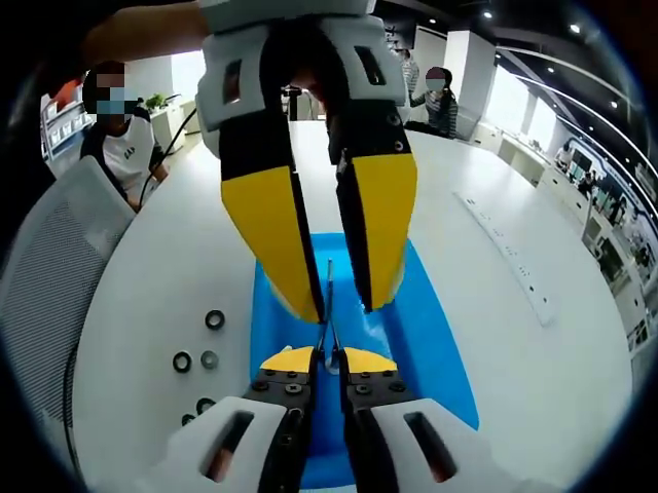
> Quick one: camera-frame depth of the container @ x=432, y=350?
Estimated at 0.128 m.
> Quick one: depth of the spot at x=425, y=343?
Estimated at 0.137 m.
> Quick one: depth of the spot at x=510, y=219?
Estimated at 0.324 m.
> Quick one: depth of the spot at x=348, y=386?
Estimated at 0.071 m.
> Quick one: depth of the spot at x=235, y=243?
Estimated at 0.227 m.
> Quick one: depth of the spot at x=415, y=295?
Estimated at 0.156 m.
